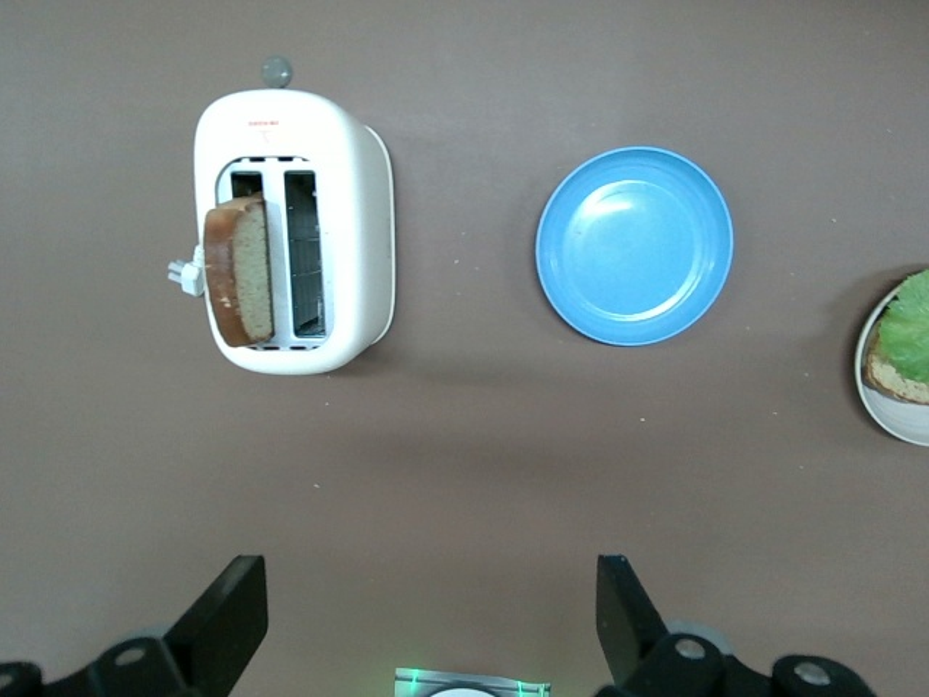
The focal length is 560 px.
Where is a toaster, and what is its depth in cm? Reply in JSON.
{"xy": [349, 218], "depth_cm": 43.3}
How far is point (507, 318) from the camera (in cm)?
60.7
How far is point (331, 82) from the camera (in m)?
0.562
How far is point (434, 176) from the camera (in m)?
0.579
